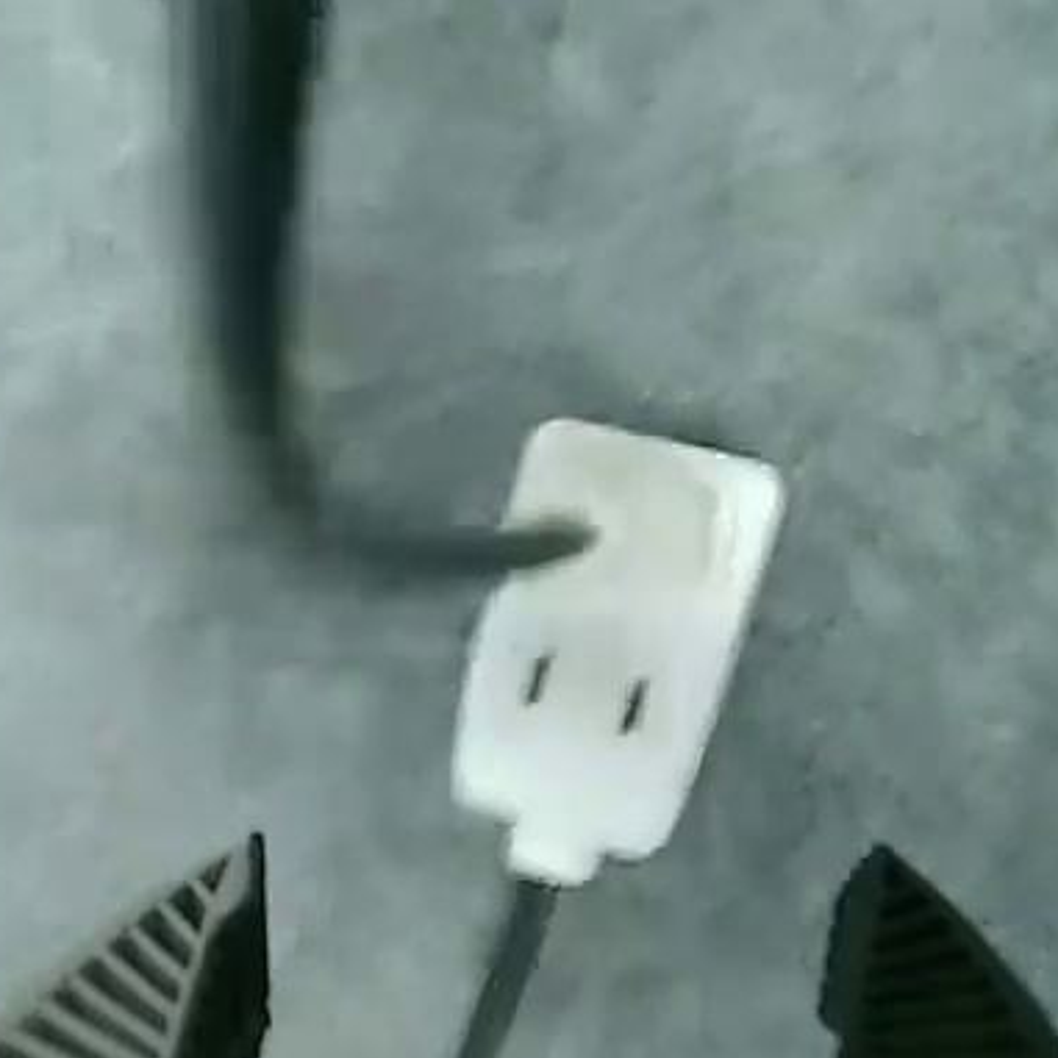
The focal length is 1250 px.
How big is the white outlet socket along its longest side? ~57 millimeters
Looking at the white outlet socket, how wide is it? ~31 millimeters
